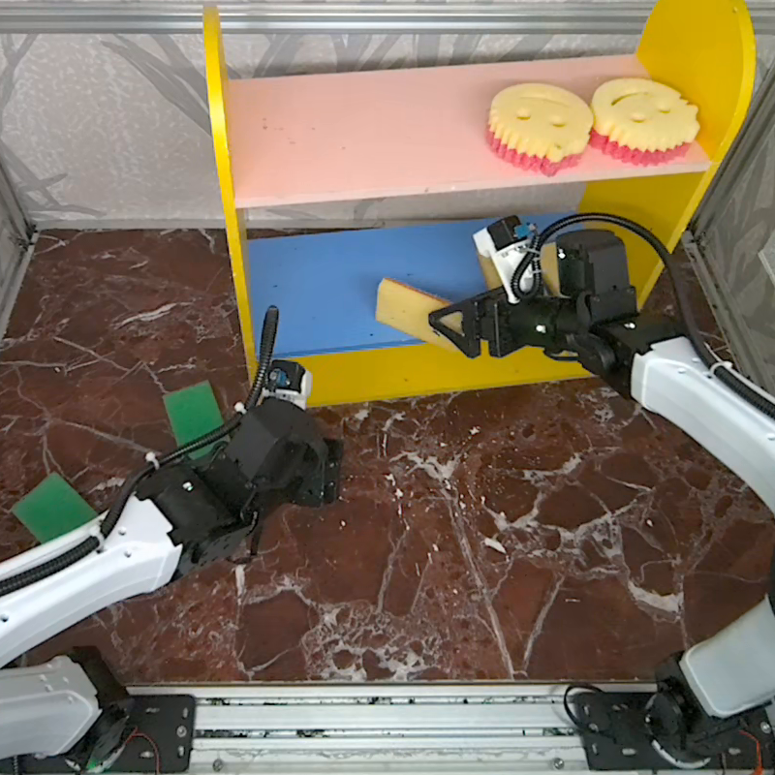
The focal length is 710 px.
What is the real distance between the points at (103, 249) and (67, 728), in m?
0.762
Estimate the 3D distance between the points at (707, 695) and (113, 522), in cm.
53.8
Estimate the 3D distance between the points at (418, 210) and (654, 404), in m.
0.697
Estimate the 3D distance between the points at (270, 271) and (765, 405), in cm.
62.5
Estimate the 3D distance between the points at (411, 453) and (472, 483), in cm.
8.9
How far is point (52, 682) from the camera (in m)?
0.605
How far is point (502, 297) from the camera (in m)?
0.779
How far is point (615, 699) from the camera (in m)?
0.767
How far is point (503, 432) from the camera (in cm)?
99.0
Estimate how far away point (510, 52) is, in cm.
103.8
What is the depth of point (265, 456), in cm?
61.3
